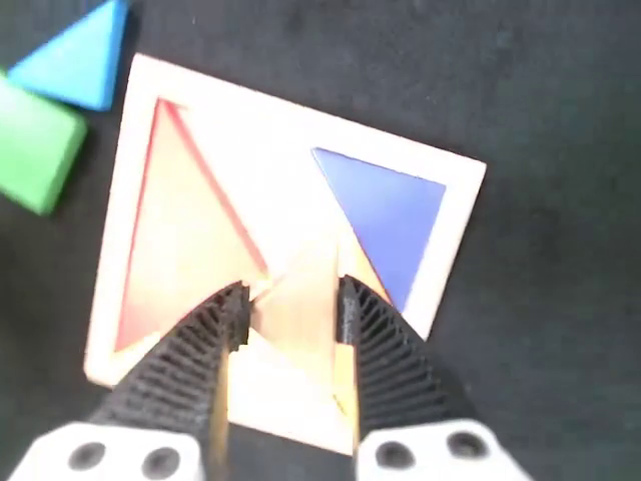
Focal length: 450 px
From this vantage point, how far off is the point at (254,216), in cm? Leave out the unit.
17

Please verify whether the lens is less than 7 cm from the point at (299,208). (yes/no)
no

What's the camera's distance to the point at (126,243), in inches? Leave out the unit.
7

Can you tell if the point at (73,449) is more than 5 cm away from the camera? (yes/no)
yes

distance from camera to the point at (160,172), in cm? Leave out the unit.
16

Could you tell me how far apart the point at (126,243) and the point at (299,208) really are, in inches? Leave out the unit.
3

